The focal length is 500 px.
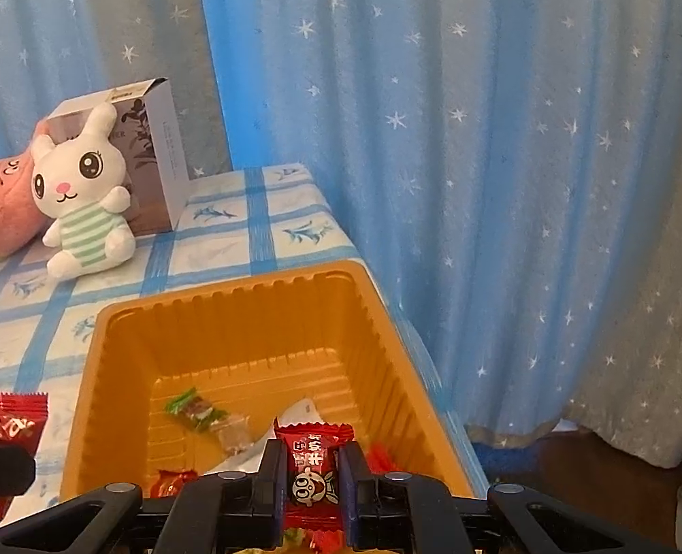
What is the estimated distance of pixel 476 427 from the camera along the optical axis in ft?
3.674

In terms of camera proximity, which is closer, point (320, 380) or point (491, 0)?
point (320, 380)

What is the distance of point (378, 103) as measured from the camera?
29.21 inches

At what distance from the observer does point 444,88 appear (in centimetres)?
69.4

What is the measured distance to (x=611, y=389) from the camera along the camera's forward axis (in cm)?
107.2

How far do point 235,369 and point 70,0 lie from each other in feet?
2.339

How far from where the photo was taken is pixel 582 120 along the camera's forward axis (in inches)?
29.10

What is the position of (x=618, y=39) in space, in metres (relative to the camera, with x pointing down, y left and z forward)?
(-0.387, -0.439, 0.661)

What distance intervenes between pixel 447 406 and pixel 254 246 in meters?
0.303

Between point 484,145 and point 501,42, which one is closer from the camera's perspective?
point 501,42

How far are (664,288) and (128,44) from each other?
106.5cm

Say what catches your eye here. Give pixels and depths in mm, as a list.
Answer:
- gold plastic tray (246, 311): 392 mm
- white plush rabbit (82, 195): 497 mm
- upright box (157, 154): 570 mm
- small red candy (314, 467): 126 mm

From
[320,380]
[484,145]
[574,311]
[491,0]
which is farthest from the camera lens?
[574,311]

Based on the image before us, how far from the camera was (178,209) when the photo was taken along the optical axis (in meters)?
0.648

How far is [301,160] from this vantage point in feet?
2.646

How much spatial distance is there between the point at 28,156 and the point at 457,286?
2.285 ft

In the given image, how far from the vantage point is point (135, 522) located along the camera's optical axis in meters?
0.077

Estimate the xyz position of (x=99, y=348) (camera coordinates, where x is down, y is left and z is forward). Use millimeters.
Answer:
(49, 172, 334)
